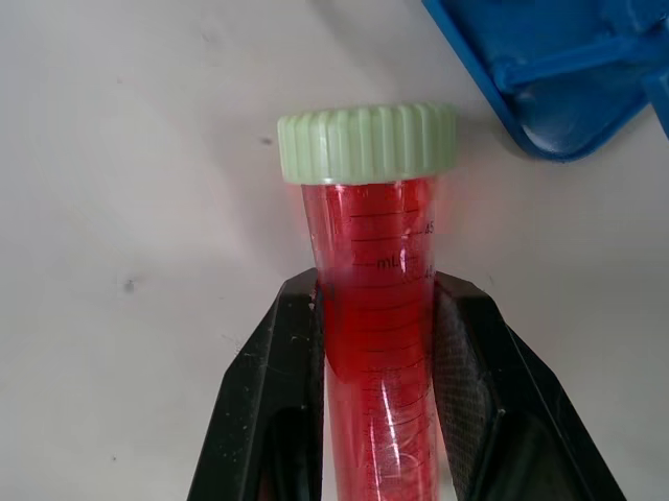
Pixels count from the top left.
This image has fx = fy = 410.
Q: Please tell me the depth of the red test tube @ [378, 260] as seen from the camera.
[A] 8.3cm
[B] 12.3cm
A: [A] 8.3cm
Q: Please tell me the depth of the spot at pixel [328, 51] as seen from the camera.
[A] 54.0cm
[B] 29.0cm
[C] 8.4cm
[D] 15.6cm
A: [C] 8.4cm
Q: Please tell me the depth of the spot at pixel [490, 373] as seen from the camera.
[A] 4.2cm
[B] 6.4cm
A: [B] 6.4cm
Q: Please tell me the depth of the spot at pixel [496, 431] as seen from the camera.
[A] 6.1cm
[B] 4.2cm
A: [A] 6.1cm
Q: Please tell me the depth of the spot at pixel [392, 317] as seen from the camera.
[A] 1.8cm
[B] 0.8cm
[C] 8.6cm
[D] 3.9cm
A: [C] 8.6cm
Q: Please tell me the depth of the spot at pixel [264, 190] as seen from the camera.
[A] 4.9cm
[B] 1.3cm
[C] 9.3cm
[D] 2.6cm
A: [C] 9.3cm
